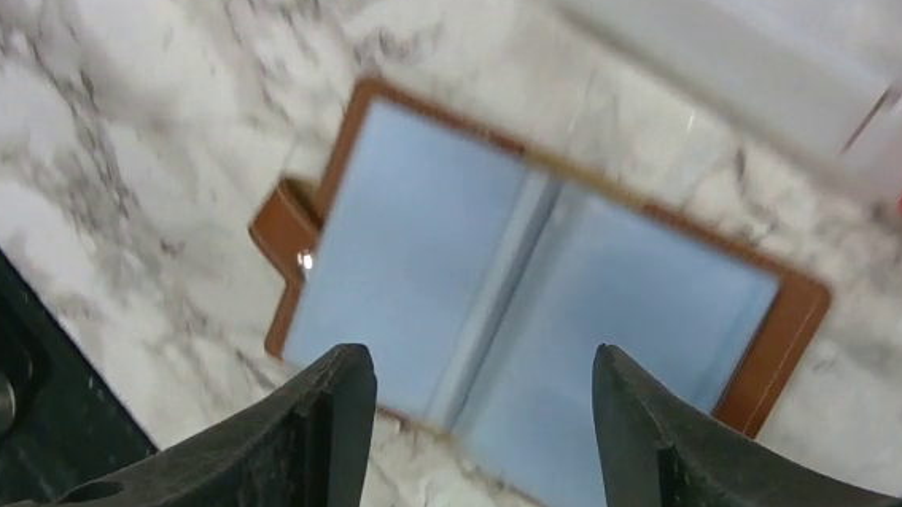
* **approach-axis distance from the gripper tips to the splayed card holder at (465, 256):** 0.063 m
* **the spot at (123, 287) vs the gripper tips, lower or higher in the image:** higher
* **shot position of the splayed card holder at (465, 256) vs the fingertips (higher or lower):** higher
